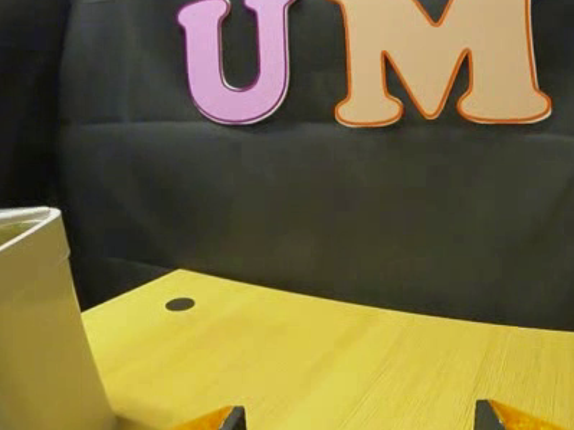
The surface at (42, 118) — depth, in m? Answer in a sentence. Relative to the camera, the surface at (42, 118) sits at a depth of 1.246 metres.
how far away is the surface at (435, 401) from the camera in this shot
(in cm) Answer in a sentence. Along the camera's viewing axis, the surface at (435, 401) is 47.6 centimetres out.
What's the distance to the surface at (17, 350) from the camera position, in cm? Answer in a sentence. Along the camera's viewing axis, the surface at (17, 350) is 30.8 centimetres out.
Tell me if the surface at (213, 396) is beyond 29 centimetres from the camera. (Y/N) Y
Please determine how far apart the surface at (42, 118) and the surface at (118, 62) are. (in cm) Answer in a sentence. The direct distance between the surface at (42, 118) and the surface at (118, 62) works out to 33.6 centimetres.
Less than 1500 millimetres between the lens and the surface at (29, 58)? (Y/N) Y
